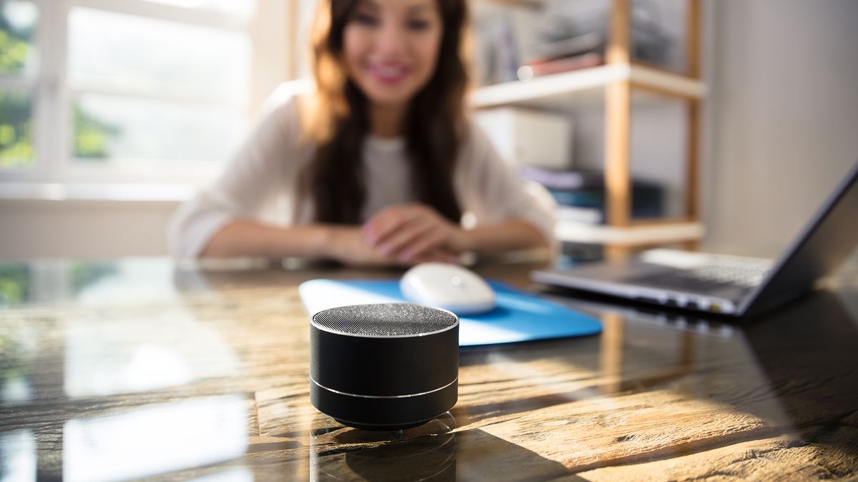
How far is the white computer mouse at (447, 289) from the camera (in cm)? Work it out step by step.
Edges: (401, 277), (496, 304)
True size: about 8.6 cm
Apparent size = sqrt((496 - 401)^2 + (304 - 277)^2) = 99 px
Focal length: about 570 px
Depth = focal length * true size / apparent size = 570 * 8.6 / 99 = 49.5 cm
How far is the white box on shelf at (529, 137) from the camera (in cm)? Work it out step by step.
Edges: (474, 119), (572, 125)
True size: about 35.2 cm
Apparent size = sqrt((572 - 474)^2 + (125 - 119)^2) = 98 px
Depth = focal length * true size / apparent size = 570 * 35.2 / 98 = 204.7 cm
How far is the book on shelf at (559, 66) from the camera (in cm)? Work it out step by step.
Edges: (517, 73), (602, 56)
True size: about 28.1 cm
Apparent size = sqrt((602 - 517)^2 + (73 - 56)^2) = 87 px
Depth = focal length * true size / apparent size = 570 * 28.1 / 87 = 184.1 cm
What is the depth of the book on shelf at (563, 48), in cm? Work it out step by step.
Edges: (532, 53), (604, 40)
True size: about 23.5 cm
Apparent size = sqrt((604 - 532)^2 + (53 - 40)^2) = 73 px
Depth = focal length * true size / apparent size = 570 * 23.5 / 73 = 183.5 cm
